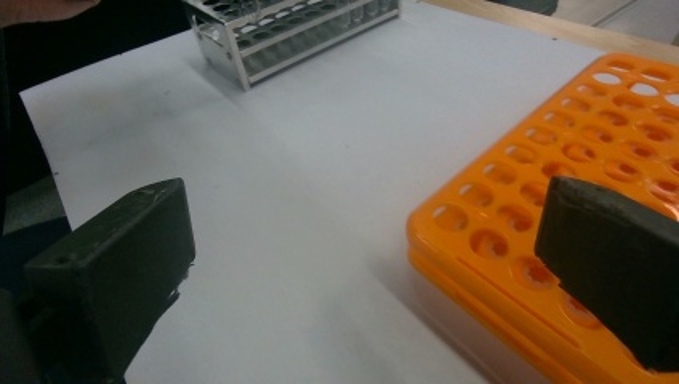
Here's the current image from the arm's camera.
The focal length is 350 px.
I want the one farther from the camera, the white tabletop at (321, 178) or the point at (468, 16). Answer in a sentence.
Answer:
Out of the white tabletop at (321, 178) and the point at (468, 16), the one further from the camera is the point at (468, 16).
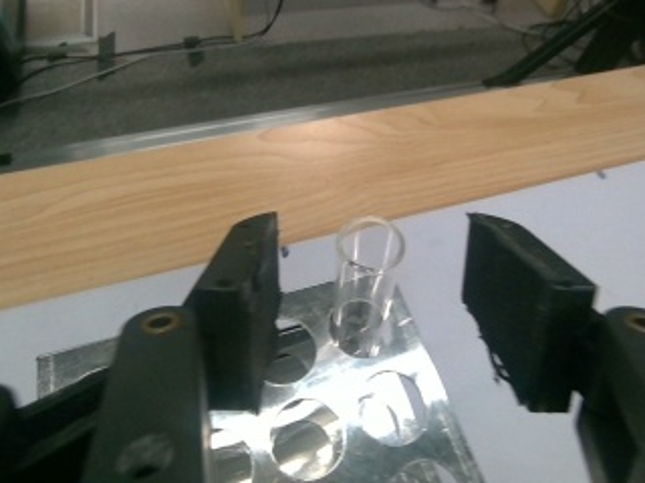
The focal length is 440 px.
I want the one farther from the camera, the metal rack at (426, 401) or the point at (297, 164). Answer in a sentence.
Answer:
Out of the metal rack at (426, 401) and the point at (297, 164), the one further from the camera is the point at (297, 164).
